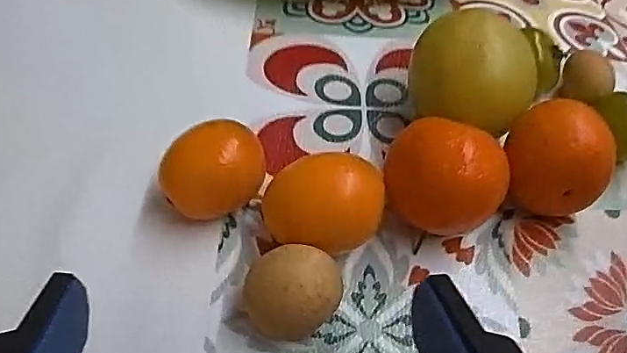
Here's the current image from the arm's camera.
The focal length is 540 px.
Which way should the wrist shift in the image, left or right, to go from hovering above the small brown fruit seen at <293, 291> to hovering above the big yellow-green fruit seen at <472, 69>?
Right
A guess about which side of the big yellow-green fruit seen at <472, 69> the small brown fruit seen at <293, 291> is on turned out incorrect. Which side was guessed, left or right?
Right
